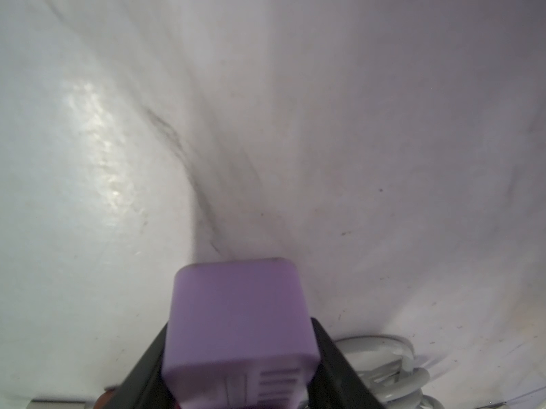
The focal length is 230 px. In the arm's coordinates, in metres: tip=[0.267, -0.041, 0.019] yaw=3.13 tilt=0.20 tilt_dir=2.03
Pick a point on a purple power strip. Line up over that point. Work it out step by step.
Purple power strip: pixel (237, 304)
Going straight down, the gripper lands at: (245, 330)
Gap right in the image ≈ -0.002 m
Gap up in the image ≈ 0.028 m
Image right, in the arm's axes = (cos(yaw), sin(yaw)) = (cos(3.13), sin(3.13)) = (-1.000, 0.012)
Image up, in the arm's axes = (-sin(yaw), cos(yaw)) = (-0.012, -1.000)
Move = gap right × image right + gap up × image up = -0.002 × (-1.000, 0.012) + 0.028 × (-0.012, -1.000) = (0.002, -0.028) m
Goal = tip + move = (0.267, -0.041) + (0.002, -0.028) = (0.269, -0.069) m
Length of the move = √(0.002² + (-0.028)²) = 0.028 m
Lined up to begin with (within 0.02 m)? 0.028 ≥ 0.02, so no
